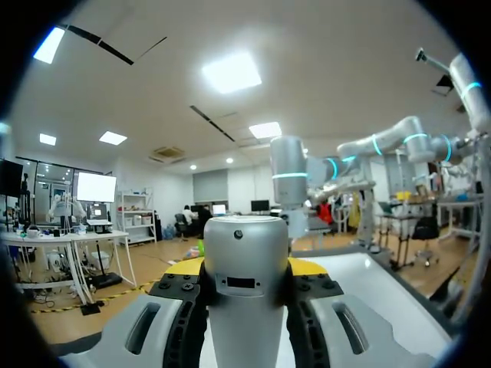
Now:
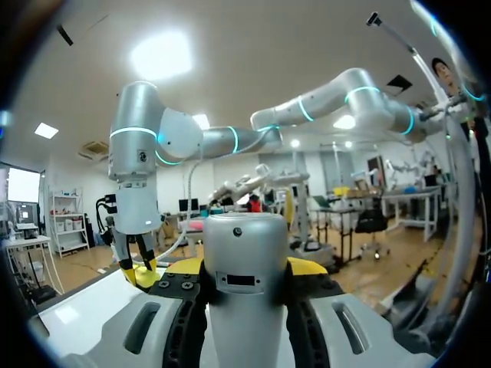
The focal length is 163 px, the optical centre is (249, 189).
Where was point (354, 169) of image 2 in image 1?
[416, 172]
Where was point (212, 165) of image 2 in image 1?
hidden
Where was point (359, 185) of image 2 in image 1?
[419, 190]
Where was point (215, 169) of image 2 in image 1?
hidden
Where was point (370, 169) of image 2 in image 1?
[430, 173]
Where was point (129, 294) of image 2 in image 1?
hidden
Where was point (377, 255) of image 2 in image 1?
[427, 263]
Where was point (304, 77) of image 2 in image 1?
[364, 85]
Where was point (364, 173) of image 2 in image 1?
[424, 177]
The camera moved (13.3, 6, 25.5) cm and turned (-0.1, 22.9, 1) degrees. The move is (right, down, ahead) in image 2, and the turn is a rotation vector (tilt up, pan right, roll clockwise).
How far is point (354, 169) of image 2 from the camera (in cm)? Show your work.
In image 1: (416, 172)
Lens distortion: too large to triangulate
Depth by eye ≈ 456.2 cm
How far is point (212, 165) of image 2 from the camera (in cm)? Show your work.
In image 1: hidden, so can't triangulate
Depth by eye ≈ 476.3 cm
